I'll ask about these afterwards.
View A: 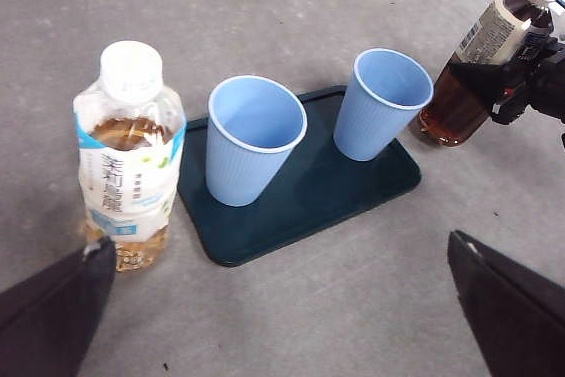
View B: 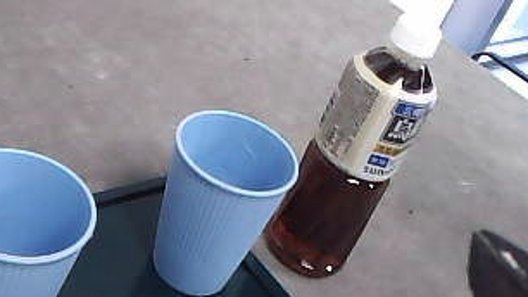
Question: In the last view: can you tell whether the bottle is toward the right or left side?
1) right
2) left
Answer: 1)

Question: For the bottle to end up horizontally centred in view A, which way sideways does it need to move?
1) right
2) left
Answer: 1)

